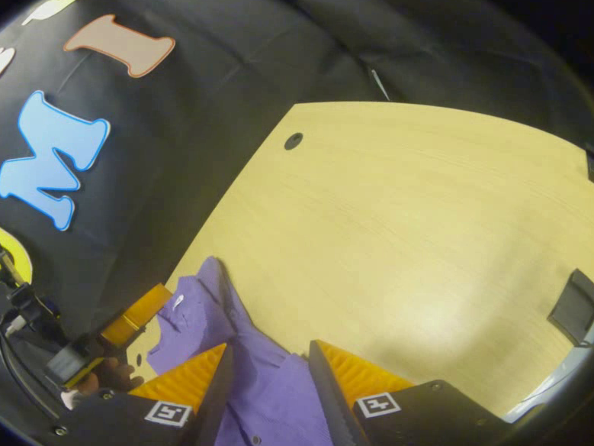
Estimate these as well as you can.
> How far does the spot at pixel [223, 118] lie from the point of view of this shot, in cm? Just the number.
56.9
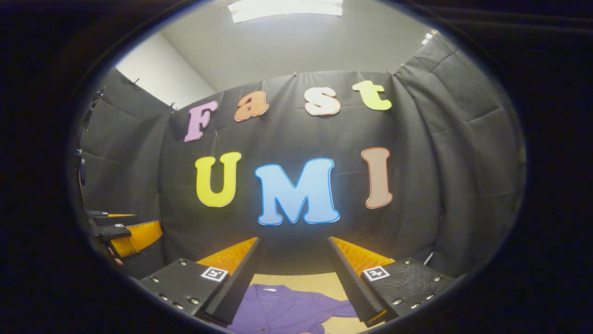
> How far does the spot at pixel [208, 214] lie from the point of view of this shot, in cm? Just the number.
64.5
